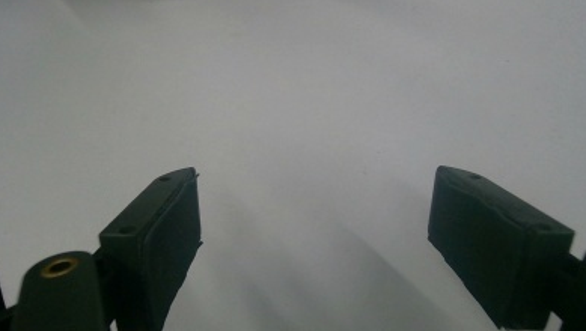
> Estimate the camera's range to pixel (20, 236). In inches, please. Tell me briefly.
The distance from the camera to pixel (20, 236) is 5 inches.
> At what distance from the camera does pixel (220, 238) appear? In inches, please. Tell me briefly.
The depth of pixel (220, 238) is 5 inches.
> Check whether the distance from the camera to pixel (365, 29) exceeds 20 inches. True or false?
False.
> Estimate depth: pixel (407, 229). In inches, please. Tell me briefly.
Pixel (407, 229) is at a depth of 5 inches.
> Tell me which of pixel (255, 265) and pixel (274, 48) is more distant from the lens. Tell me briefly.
Depth comparison of pixel (255, 265) and pixel (274, 48): the farther is pixel (274, 48).
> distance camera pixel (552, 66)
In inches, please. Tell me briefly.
The distance from the camera to pixel (552, 66) is 7 inches.
